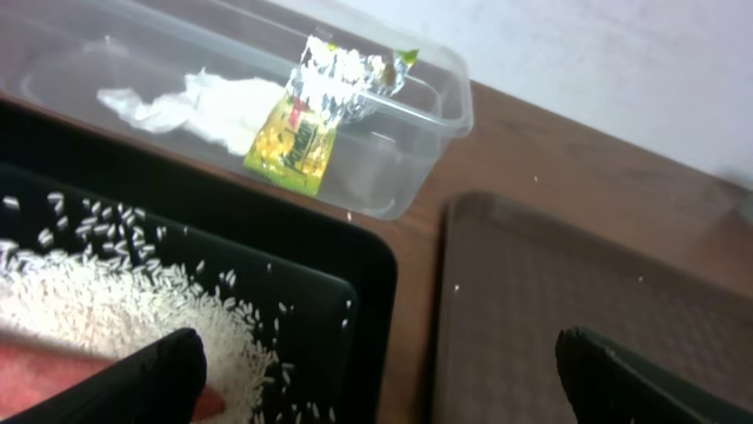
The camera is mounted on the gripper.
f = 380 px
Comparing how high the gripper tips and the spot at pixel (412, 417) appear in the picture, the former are higher.
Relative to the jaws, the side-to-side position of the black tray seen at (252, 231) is 7.6 cm to the left.
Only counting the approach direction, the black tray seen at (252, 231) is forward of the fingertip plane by 13.2 cm.
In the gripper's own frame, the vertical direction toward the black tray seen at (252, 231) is down.
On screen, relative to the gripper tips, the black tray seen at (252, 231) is higher.
